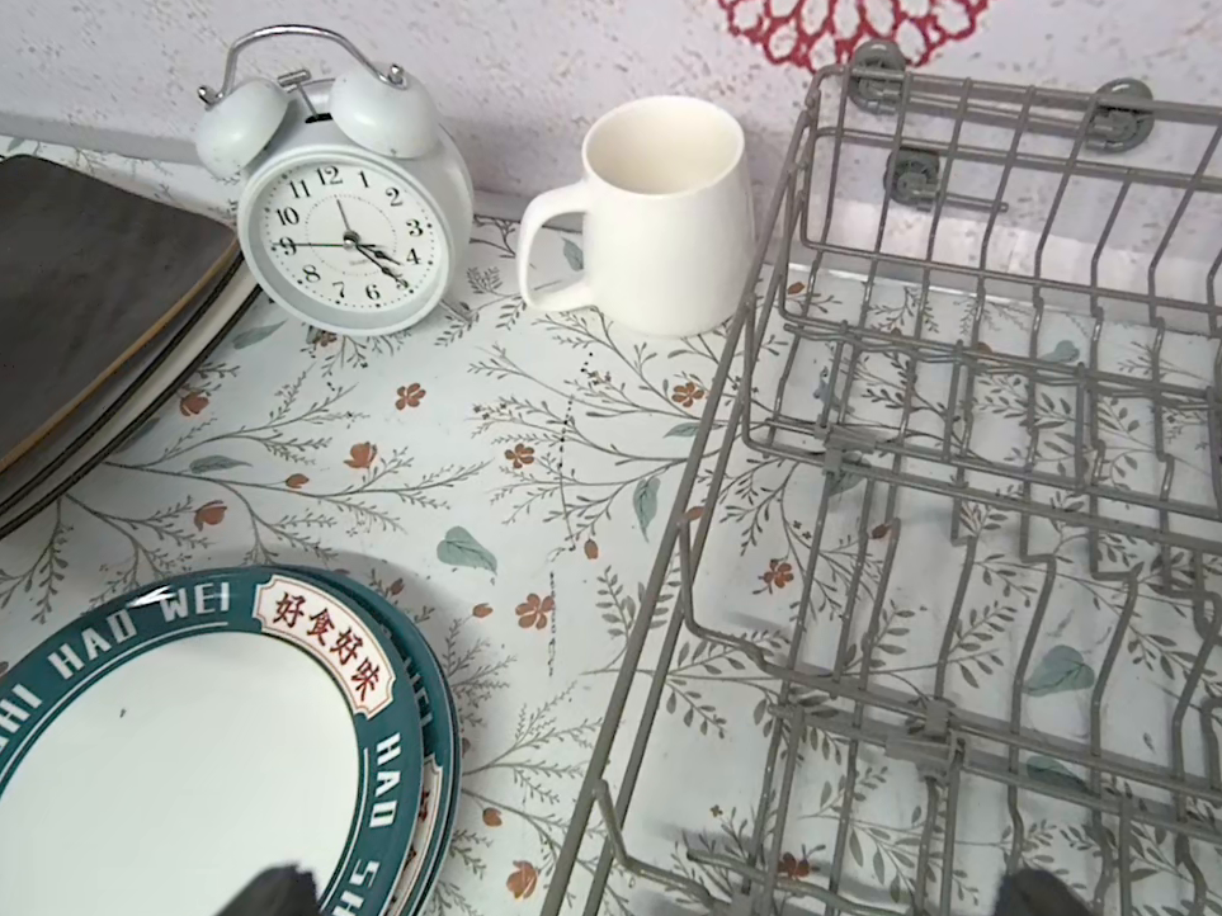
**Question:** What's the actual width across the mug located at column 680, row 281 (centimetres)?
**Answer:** 10.4 centimeters

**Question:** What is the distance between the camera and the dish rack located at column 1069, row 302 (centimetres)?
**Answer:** About 46.6 centimeters from the camera.

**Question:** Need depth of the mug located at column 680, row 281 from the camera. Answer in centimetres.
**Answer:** Roughly 43.4 centimeters from the viewpoint.

